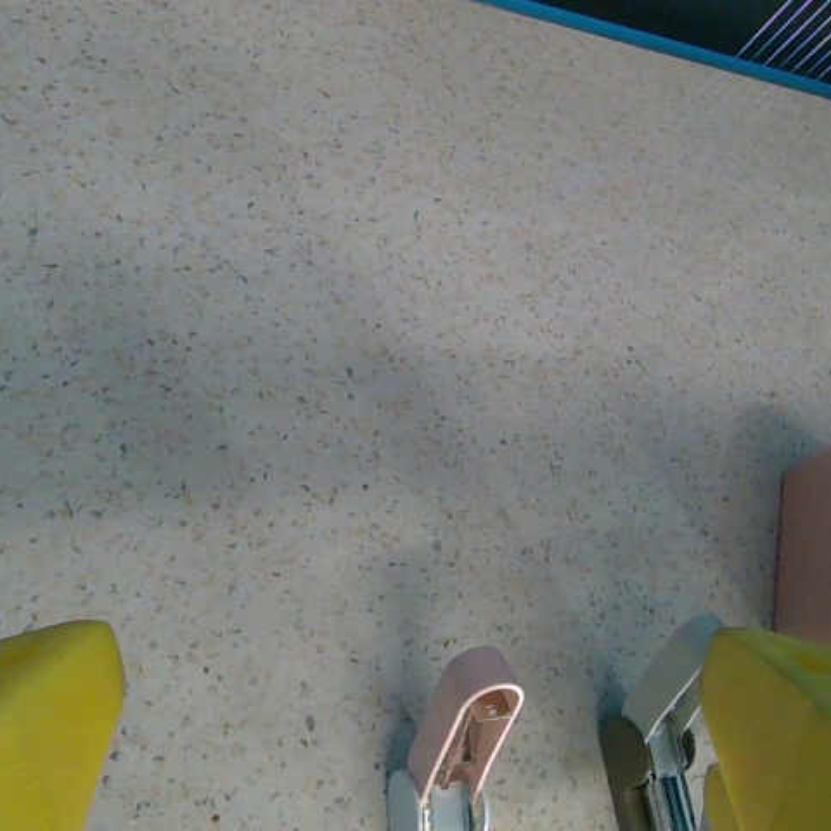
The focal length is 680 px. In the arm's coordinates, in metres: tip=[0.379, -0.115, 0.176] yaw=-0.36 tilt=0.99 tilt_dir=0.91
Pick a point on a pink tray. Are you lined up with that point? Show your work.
Pink tray: pixel (818, 518)
Going straight down, the gripper lands at: (212, 704)
Offset right in the image: about 0.285 m
Offset up in the image: about 0.094 m
Image right, in the arm's axes = (cos(yaw), sin(yaw)) = (cos(-0.36), sin(-0.36)) = (0.936, -0.352)
Image up, in the arm's axes = (-sin(yaw), cos(yaw)) = (0.352, 0.936)
Move = offset right * image right + offset up * image up = 0.285 * (0.936, -0.352) + 0.094 * (0.352, 0.936) = (0.300, -0.012) m
New position = tip + move = (0.379, -0.115) + (0.300, -0.012) = (0.679, -0.127) m
Distance to move = sqrt(0.300^2 + (-0.012)^2) = 0.300 m
Lined up (within 0.02 m)? 0.300 >= 0.02, so no
